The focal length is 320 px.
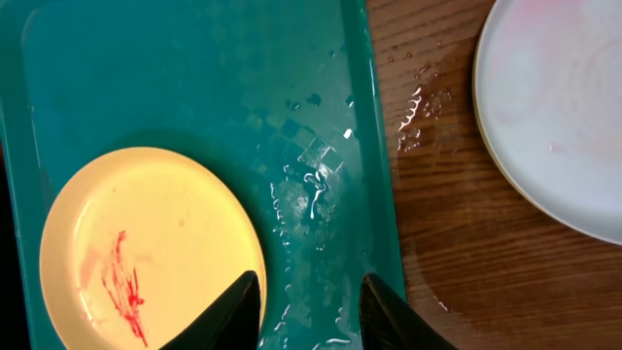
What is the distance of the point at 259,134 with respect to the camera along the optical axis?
0.229 m

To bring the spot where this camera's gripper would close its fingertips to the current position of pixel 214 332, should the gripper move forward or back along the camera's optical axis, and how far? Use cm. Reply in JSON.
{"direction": "back", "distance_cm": 3.5}

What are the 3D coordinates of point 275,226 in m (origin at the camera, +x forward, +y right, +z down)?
(0.228, -0.024, 0.038)

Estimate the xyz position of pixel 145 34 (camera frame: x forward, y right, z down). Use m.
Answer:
(0.243, -0.126, -0.108)

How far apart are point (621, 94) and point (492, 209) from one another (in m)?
0.097

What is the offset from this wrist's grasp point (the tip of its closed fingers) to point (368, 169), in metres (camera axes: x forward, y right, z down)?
(0.119, 0.041, -0.038)

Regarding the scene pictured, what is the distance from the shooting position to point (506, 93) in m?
0.192

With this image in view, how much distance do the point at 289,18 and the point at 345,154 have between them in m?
0.103

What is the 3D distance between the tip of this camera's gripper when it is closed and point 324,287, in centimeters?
13.6

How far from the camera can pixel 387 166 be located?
21.1 cm

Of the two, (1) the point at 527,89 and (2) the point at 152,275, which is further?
(2) the point at 152,275

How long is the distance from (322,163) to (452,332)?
5.59 inches

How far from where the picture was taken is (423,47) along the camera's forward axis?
208 mm

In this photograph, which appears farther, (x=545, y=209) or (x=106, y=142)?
(x=106, y=142)

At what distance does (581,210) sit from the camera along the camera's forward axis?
18.7 cm

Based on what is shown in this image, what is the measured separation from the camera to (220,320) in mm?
64

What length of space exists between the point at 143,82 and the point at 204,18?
2.70 inches

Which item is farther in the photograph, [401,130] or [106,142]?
[106,142]

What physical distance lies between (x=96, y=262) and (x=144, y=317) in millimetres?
60

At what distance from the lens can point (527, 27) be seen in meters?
0.189

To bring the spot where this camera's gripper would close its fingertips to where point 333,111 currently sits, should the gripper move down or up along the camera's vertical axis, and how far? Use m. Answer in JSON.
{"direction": "up", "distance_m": 0.078}

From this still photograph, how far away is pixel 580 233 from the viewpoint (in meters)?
0.193

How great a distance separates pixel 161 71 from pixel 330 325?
0.744ft

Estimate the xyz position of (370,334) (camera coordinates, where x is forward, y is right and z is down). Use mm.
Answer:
(83, 17, 43)

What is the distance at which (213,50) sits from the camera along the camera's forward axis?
23.3 centimetres
